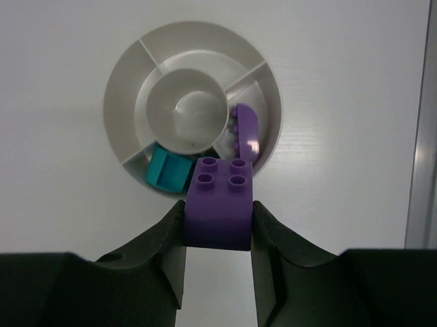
Question: The teal lego @ (169, 171) and the purple lego @ (220, 186): which is further from the camera?
(A) the teal lego
(B) the purple lego
Answer: (A)

Question: From the camera, how far is the surface at (136, 195)?
(A) 0.70 metres
(B) 0.32 metres
(C) 0.15 metres
Answer: (B)

Question: Figure out whether the white container dish @ (124, 89) or the surface at (7, 76) is nearer the camera.
(A) the white container dish @ (124, 89)
(B) the surface at (7, 76)
Answer: (A)

